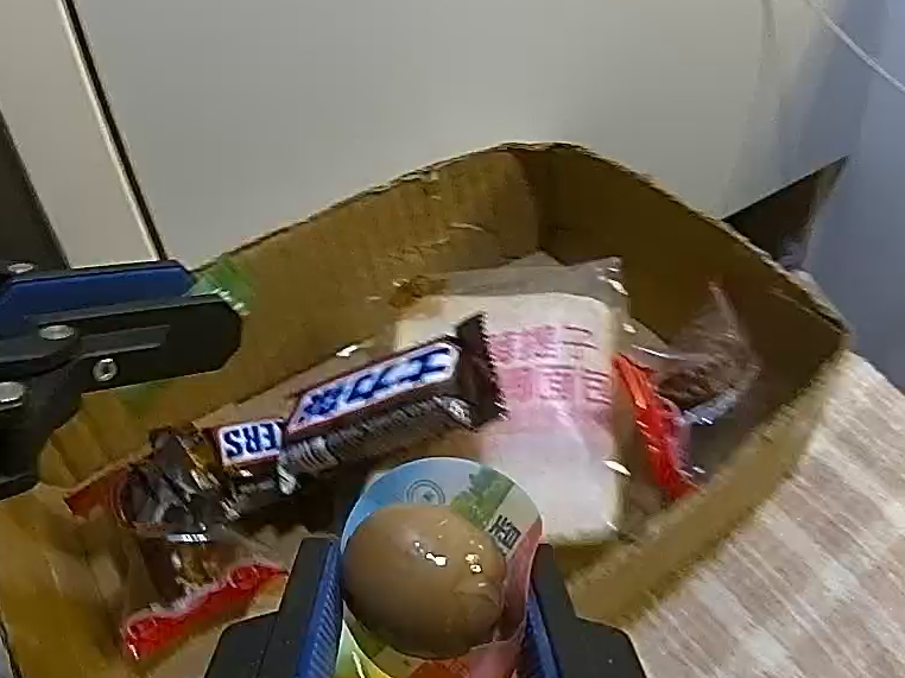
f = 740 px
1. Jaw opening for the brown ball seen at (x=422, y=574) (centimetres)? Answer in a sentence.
The estimated width of the brown ball seen at (x=422, y=574) is 2.6 cm.
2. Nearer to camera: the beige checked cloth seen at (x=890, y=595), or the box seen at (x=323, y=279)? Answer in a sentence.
Looking at the beige checked cloth seen at (x=890, y=595) and the box seen at (x=323, y=279), the camera sits closer to the beige checked cloth.
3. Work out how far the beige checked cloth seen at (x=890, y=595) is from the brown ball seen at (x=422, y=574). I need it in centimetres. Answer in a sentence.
Taking depth into account, the beige checked cloth seen at (x=890, y=595) and the brown ball seen at (x=422, y=574) are 19.3 cm apart.
